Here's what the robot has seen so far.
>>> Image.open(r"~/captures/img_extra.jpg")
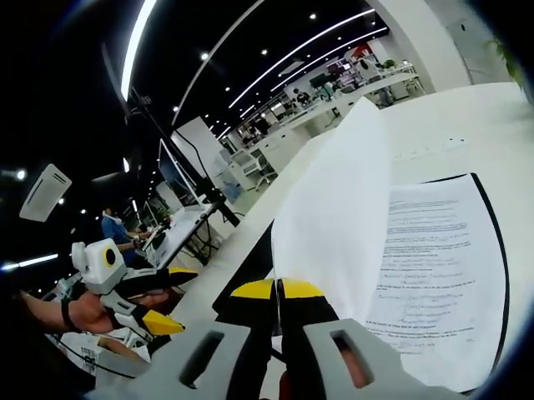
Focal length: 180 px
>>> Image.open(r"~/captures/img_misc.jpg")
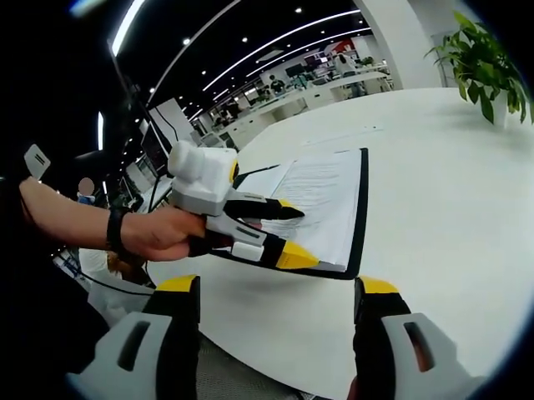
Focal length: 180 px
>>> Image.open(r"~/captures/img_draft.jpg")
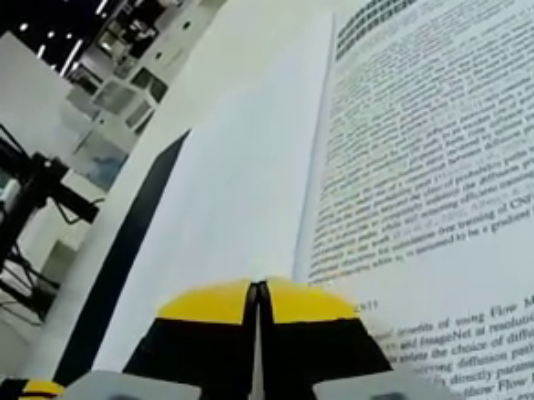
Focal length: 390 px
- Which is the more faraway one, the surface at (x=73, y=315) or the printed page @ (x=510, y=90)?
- the surface at (x=73, y=315)
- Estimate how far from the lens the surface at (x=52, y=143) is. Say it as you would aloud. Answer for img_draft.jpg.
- thirteen feet
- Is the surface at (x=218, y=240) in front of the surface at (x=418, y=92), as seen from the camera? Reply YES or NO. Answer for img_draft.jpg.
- NO
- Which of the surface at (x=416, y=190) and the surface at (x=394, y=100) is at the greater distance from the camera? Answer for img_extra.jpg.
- the surface at (x=394, y=100)
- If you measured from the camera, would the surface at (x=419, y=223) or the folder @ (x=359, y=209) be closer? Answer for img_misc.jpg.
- the surface at (x=419, y=223)
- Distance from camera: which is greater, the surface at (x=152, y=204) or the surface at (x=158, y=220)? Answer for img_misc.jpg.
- the surface at (x=152, y=204)
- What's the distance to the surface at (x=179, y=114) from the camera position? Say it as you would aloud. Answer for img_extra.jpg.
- thirteen feet
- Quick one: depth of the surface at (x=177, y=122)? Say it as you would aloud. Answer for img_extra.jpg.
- thirteen feet
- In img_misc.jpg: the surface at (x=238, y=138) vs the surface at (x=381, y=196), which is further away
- the surface at (x=238, y=138)
